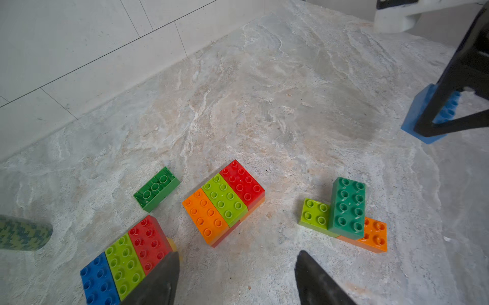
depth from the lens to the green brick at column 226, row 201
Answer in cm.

22 cm.

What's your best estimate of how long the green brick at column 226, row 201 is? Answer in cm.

6 cm.

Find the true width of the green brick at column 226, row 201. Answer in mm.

30 mm.

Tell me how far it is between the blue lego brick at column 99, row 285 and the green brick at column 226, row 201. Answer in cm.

17 cm.

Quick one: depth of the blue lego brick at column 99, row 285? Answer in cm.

19 cm.

